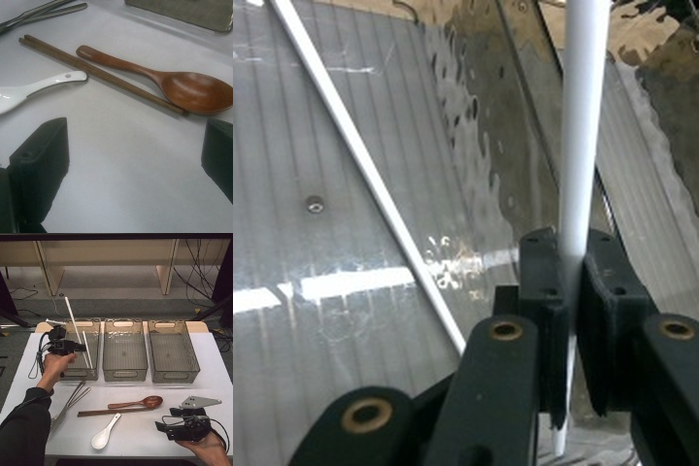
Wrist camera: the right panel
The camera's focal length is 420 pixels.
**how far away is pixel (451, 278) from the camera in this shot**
Around 21.2 centimeters

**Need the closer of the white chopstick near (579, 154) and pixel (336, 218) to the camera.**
The white chopstick near (579, 154)

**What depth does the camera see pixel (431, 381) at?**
Around 19.2 centimeters

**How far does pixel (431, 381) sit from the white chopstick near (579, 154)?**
Around 14.4 centimeters

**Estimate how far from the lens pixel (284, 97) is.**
Around 21.1 centimeters

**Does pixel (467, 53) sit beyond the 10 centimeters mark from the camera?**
Yep

